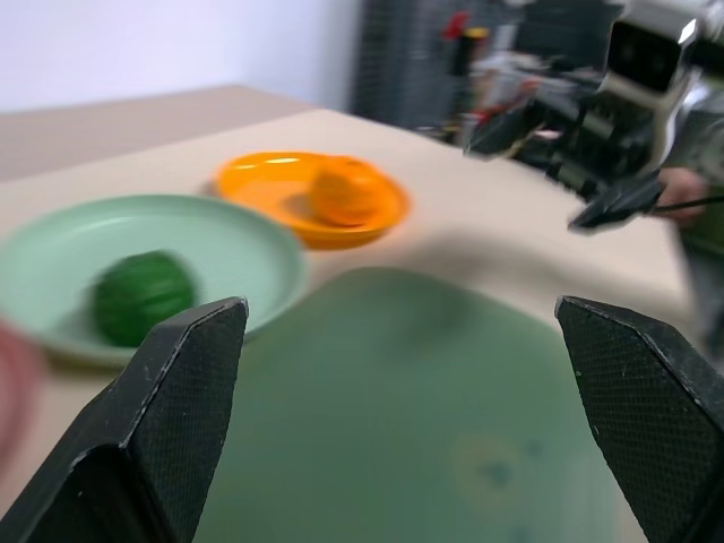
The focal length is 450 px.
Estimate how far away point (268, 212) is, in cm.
43.0
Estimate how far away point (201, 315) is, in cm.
8.1
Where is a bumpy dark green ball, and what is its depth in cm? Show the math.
Pixel: (147, 289)
Endpoints: (96, 326), (182, 265)
Size in pixels = √((182 − 96)² + (326 − 265)²) = 105 px
Real size ≈ 5.6 cm
Depth = focal length × real size / size in pixels = 450 × 5.6 / 105 = 24.0 cm
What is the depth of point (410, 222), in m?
0.472
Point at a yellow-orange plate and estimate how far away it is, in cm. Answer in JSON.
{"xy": [269, 183], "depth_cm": 48.8}
